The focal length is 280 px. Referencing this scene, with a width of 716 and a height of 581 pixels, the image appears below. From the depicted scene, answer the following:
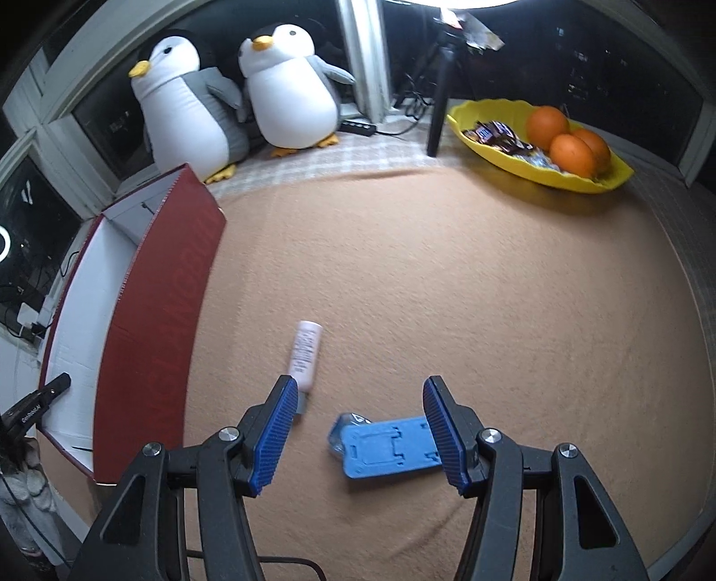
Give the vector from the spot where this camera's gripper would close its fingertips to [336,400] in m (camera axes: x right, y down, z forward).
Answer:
(-0.019, 0.034, 0.077)

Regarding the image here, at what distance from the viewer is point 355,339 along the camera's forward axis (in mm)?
226

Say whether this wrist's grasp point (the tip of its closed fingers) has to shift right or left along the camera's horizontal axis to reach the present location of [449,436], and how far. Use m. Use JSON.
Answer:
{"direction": "right", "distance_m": 0.028}

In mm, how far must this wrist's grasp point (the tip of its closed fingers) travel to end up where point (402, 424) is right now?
69

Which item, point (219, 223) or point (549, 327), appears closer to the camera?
point (549, 327)

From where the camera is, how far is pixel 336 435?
179 mm

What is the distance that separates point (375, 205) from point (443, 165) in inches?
4.63

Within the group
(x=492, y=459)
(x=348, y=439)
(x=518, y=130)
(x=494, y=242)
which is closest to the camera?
(x=492, y=459)

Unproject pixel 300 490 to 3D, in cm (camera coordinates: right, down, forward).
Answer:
(-4.6, 14.0, 17.7)

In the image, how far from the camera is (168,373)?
20.3cm

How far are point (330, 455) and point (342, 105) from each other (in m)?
0.516

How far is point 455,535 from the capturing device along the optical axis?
0.145 meters

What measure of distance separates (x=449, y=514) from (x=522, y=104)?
541 mm

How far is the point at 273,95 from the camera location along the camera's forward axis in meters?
0.275

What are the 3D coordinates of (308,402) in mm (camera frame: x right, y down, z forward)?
(-40, 73, 208)

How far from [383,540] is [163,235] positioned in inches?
12.47

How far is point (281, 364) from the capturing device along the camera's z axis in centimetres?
22.5

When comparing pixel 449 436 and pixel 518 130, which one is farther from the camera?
pixel 518 130

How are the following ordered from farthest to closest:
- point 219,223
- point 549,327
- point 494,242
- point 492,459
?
point 219,223, point 494,242, point 549,327, point 492,459

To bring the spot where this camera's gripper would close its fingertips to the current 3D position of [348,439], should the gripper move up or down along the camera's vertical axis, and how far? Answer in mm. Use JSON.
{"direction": "down", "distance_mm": 49}

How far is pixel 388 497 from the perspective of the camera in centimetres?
16.8

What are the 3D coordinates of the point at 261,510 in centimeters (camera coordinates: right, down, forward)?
(-8.0, 16.3, 17.1)

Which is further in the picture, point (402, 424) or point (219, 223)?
point (219, 223)

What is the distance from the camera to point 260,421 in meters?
0.083

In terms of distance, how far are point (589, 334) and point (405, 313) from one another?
183 millimetres

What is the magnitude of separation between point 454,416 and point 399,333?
0.456 ft

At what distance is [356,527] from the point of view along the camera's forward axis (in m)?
0.159
